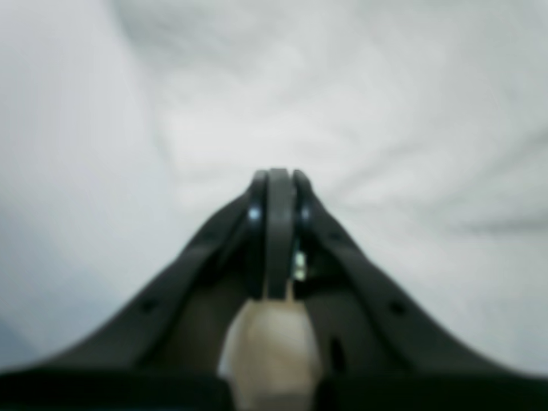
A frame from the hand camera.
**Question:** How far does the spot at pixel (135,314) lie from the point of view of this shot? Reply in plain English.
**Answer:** Around 6.0 cm.

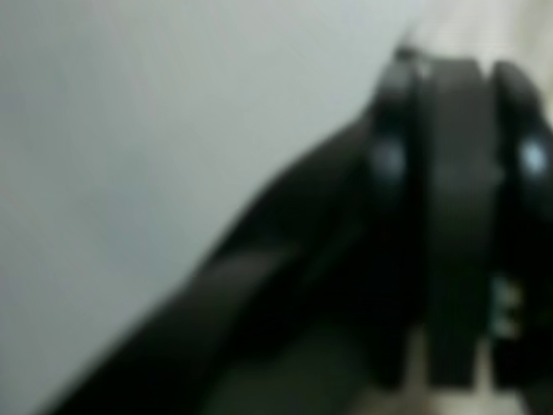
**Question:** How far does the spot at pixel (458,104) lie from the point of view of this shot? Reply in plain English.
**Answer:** Around 10.0 cm.

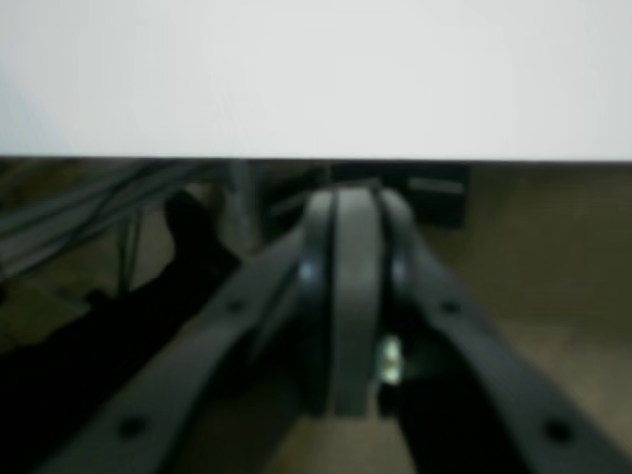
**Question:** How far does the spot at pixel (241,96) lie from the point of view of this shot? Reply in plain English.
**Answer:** Around 14.8 cm.

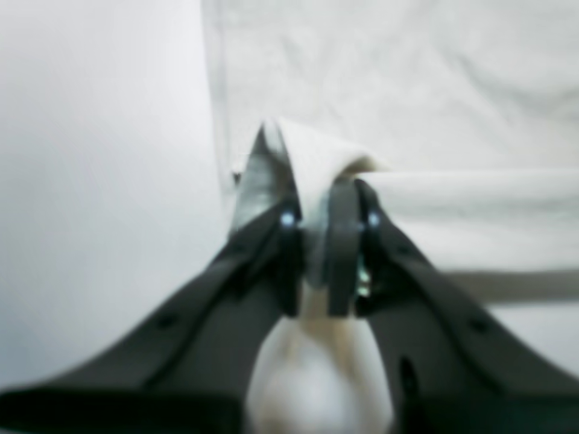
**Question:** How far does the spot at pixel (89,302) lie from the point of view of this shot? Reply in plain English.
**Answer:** Around 16.7 cm.

